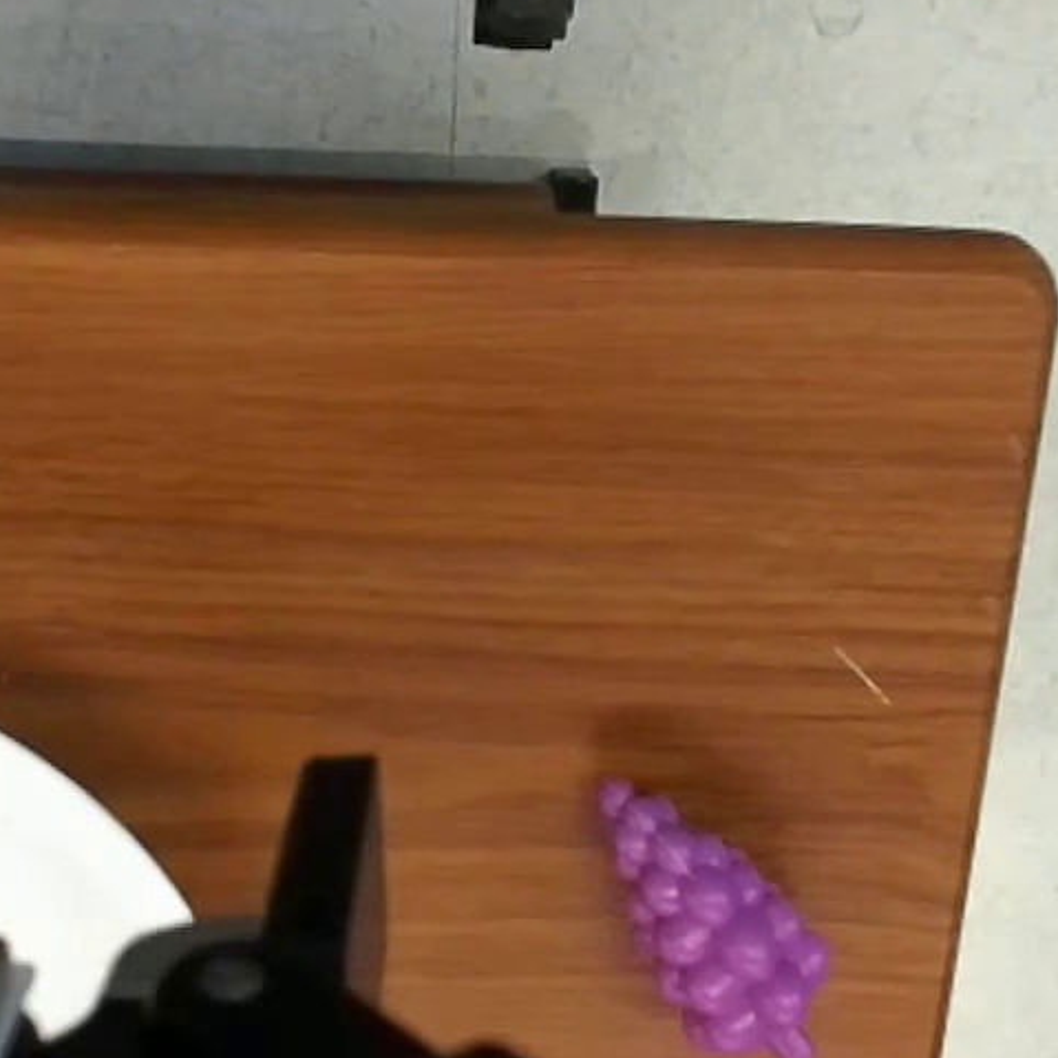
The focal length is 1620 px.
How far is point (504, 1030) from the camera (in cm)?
43.7
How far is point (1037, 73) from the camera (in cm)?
111.0
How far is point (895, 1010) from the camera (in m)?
0.440
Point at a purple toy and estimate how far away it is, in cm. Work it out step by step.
Location: (727, 942)
Edges: (646, 960), (770, 884)
Size in pixels = √((770 - 646)² + (960 - 884)²) = 145 px
Actual size ≈ 3.6 cm
Distance = focal length · actual size / size in pixels = 1620 · 3.6 / 145 = 40.2 cm
